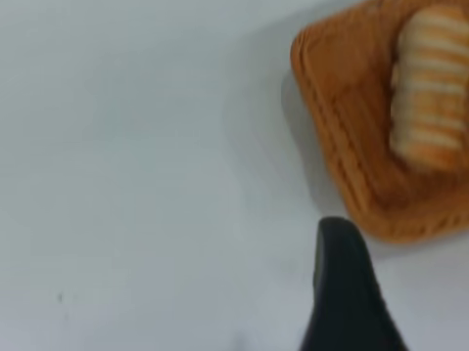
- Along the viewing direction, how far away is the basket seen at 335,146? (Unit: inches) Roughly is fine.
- 19 inches.
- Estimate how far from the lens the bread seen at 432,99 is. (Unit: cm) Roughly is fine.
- 51 centimeters.
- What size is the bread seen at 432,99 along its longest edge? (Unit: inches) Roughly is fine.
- 6 inches.
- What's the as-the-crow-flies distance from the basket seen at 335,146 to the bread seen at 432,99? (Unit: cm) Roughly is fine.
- 10 centimeters.
